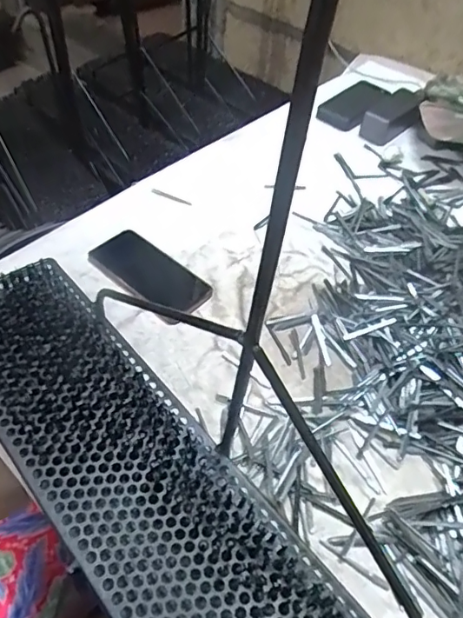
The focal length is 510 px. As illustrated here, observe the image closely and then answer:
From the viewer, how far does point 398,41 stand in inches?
44.87

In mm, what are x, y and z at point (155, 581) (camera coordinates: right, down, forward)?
(-56, 200, 379)

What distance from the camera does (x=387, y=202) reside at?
0.815m

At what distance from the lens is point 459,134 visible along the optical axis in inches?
32.89

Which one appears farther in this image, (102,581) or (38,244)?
(38,244)

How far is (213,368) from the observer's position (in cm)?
58.0

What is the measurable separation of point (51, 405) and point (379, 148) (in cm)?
73.7

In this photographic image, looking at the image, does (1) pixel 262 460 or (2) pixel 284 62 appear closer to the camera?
(1) pixel 262 460

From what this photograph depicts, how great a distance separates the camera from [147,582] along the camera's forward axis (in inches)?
14.88

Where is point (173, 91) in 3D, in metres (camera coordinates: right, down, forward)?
(-0.152, -0.567, 1.331)

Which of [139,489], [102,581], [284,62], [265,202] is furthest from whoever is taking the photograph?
[284,62]

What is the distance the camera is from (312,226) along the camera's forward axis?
763mm

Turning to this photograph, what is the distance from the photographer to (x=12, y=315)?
508mm

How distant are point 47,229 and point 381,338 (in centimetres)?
46.5

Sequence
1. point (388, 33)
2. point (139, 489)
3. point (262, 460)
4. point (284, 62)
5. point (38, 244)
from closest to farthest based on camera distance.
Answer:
point (139, 489), point (262, 460), point (38, 244), point (388, 33), point (284, 62)

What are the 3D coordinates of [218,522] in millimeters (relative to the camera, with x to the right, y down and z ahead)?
(-10, 169, 409)

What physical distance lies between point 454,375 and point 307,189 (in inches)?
14.75

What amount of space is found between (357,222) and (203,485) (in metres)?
0.495

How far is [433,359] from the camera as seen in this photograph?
601mm

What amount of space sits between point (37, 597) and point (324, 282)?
48.9 centimetres

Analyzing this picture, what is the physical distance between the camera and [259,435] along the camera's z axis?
1.754ft

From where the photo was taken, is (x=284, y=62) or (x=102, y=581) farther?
(x=284, y=62)

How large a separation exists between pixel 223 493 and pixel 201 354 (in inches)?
7.78
